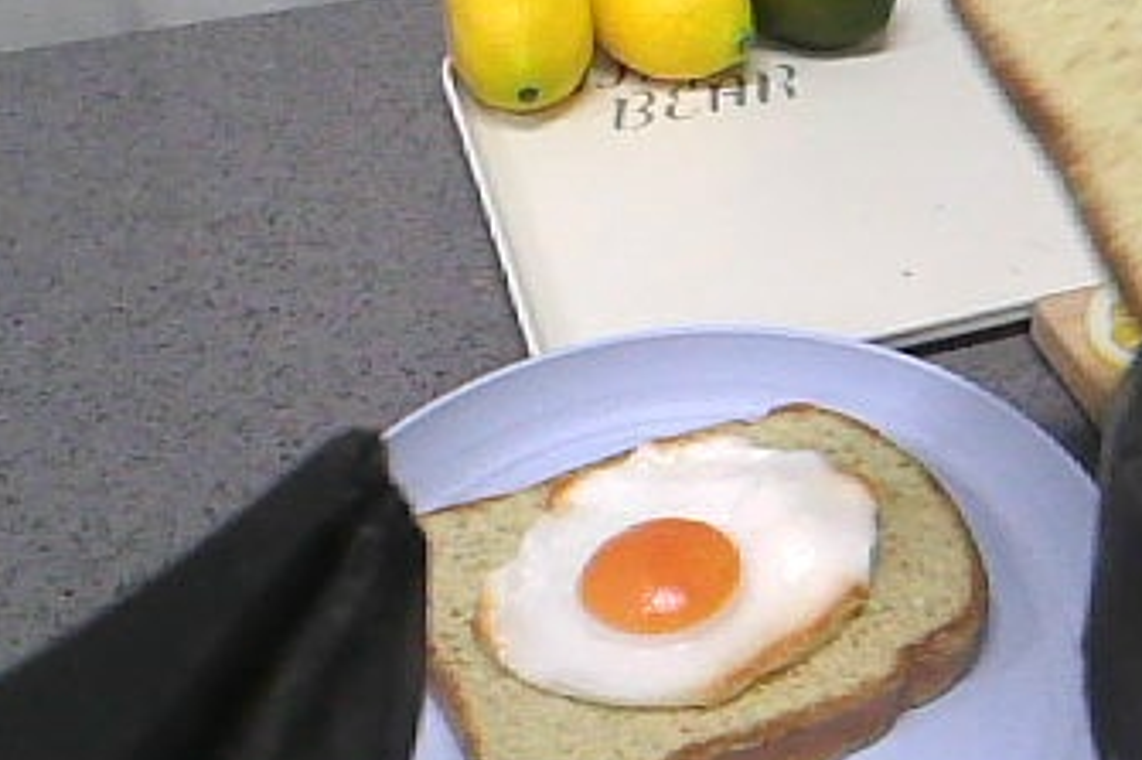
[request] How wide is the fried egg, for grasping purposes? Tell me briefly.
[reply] 95 mm
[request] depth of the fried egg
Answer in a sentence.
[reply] I'd say 417 mm.
